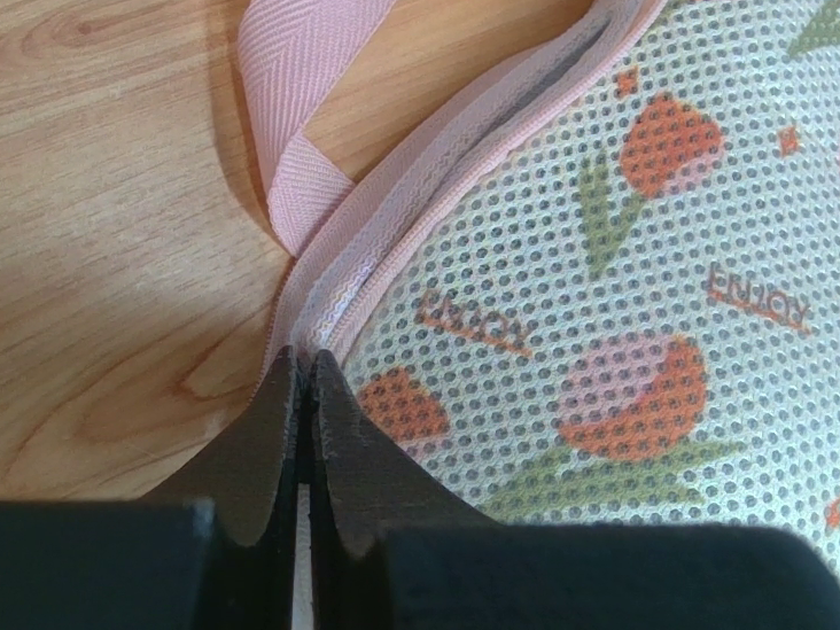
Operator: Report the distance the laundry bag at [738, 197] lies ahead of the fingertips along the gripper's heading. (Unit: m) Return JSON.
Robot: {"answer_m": 0.036}
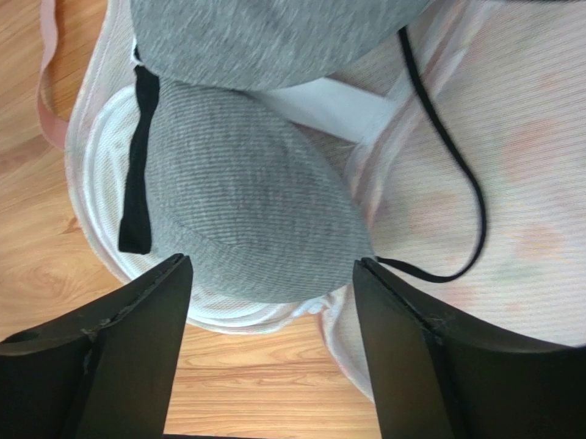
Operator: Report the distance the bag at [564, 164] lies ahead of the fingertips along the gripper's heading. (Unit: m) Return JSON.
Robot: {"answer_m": 0.048}
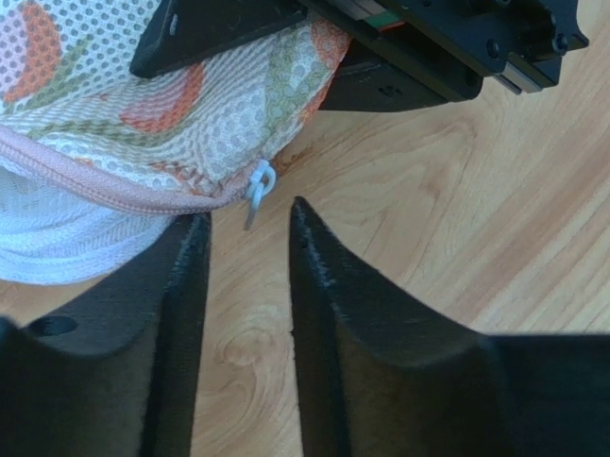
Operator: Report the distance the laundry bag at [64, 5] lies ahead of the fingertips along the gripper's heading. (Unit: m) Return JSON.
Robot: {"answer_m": 0.043}
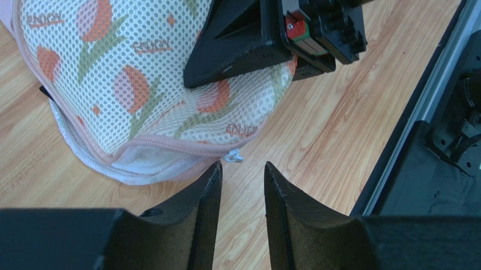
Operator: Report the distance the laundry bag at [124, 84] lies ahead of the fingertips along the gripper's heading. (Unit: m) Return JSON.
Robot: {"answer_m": 0.044}
